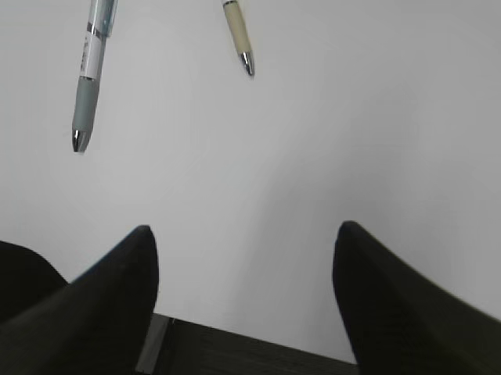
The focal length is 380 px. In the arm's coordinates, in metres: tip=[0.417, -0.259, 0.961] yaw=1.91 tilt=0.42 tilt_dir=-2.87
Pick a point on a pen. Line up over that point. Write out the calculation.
Pen: pixel (102, 15)
Spot straight below the gripper: (237, 203)
Error right in the picture ≈ -0.096 m
Error up in the picture ≈ 0.140 m
Picture right, in the arm's axes = (cos(yaw), sin(yaw)) = (cos(1.91), sin(1.91)) = (-0.333, 0.943)
Picture up, in the arm's axes = (-sin(yaw), cos(yaw)) = (-0.943, -0.333)
Move = error right × picture right + error up × picture up = -0.096 × (-0.333, 0.943) + 0.140 × (-0.943, -0.333) = (-0.100, -0.137) m
Goal = tip + move = (0.417, -0.259) + (-0.100, -0.137) = (0.317, -0.396) m
Length of the move = √((-0.100)² + (-0.137)²) = 0.170 m
Lined up to begin with (within 0.02 m)? 0.170 ≥ 0.02, so no
